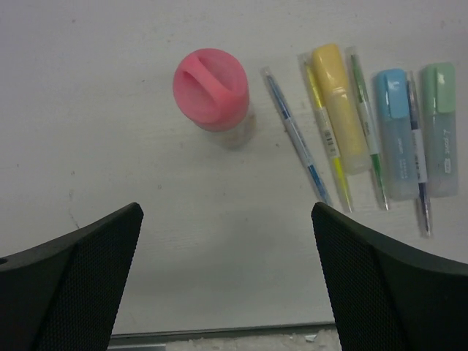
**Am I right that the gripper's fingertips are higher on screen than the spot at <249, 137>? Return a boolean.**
False

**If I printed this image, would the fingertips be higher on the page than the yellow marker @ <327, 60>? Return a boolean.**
False

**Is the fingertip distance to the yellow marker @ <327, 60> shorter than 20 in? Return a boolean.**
True

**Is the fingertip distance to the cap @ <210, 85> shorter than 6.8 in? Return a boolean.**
True

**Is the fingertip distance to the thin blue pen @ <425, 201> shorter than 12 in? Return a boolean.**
True

